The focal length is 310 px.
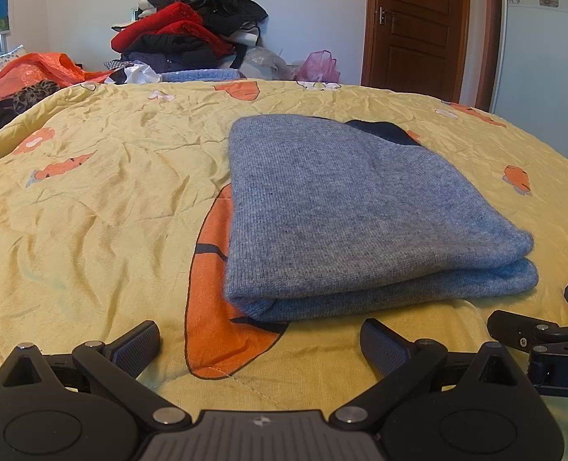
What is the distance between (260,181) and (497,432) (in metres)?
0.171

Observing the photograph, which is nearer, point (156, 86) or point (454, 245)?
point (454, 245)

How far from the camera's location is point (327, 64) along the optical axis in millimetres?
1834

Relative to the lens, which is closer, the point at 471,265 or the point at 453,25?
the point at 471,265

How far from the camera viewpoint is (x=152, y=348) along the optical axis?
0.122 metres

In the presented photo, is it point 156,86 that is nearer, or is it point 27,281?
point 27,281

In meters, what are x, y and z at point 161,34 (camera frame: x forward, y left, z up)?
(1.297, 0.610, 1.042)

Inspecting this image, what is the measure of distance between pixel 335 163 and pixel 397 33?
2.361m

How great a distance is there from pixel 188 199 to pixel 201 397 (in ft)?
0.528

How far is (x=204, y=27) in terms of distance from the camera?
1391mm

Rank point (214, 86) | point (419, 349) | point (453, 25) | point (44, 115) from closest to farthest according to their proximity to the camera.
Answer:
point (419, 349), point (44, 115), point (214, 86), point (453, 25)

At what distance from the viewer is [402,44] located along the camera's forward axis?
1.934m

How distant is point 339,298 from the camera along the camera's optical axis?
148 millimetres

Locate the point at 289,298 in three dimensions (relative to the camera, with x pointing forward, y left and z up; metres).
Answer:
(0.139, -0.003, -0.031)

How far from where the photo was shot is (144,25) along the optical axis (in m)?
1.300

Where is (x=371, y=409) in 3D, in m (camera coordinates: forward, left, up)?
(0.060, -0.021, -0.040)

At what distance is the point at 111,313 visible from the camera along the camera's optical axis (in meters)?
0.142

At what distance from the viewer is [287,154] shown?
0.210 metres

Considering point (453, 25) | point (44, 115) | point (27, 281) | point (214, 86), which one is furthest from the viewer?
point (453, 25)

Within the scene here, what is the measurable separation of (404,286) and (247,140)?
6.28 inches

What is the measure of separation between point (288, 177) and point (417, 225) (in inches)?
3.39

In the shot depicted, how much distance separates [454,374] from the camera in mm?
81

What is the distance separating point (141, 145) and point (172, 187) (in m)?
0.123
